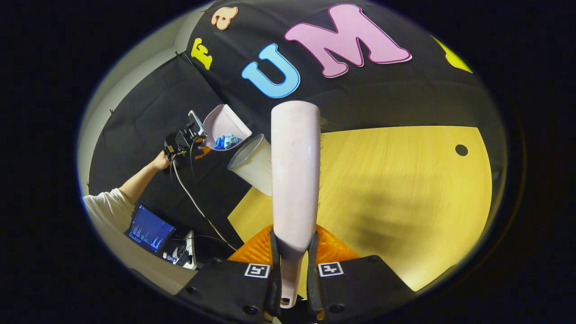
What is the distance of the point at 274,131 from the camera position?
9.7cm

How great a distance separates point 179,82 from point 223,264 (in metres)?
1.374

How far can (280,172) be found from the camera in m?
0.097

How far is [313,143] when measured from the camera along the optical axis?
0.093 metres

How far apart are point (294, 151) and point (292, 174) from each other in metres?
0.017

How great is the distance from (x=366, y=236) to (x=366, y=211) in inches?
3.08

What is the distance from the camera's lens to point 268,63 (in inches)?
21.27

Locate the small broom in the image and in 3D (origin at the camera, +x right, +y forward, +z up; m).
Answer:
(294, 171), at (0.007, 0.094, 0.004)

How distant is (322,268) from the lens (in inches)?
2.54

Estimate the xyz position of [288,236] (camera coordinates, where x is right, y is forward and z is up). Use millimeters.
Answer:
(3, 104, -52)

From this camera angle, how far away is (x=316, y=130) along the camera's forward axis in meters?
0.092

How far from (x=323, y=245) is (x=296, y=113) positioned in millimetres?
106

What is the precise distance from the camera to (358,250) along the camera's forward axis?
27.6cm

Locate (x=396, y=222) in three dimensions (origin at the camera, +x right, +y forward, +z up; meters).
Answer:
(0.260, 0.257, -0.123)

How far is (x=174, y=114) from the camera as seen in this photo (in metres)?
0.869

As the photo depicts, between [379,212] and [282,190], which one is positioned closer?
[282,190]

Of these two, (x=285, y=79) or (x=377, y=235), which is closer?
(x=377, y=235)

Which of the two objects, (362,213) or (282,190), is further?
(362,213)
